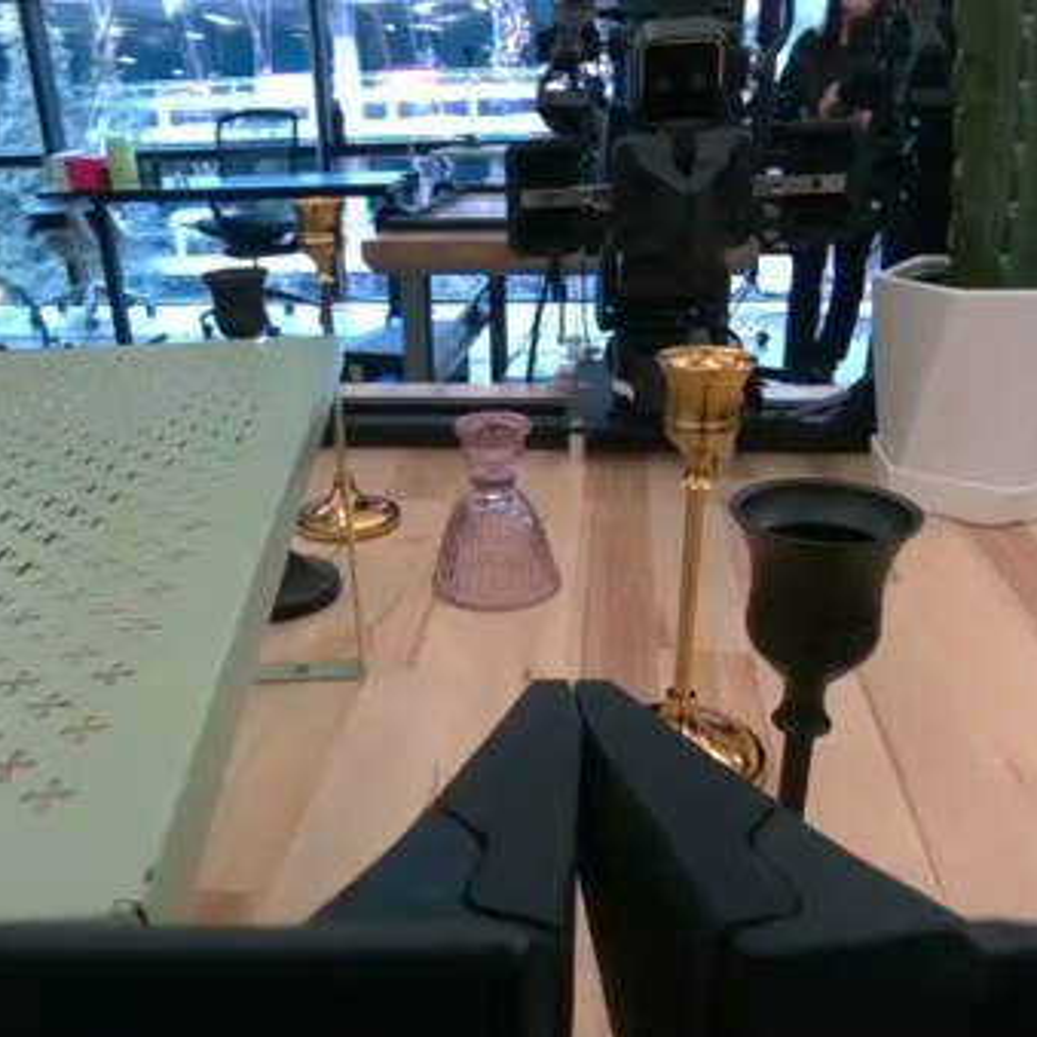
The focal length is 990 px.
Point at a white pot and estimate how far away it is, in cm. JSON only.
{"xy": [992, 356], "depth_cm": 57.0}
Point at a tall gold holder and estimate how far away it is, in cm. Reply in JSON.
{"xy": [708, 371], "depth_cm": 33.3}
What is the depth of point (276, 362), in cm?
39.2
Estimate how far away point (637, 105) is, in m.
0.548
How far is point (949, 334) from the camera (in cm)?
57.9
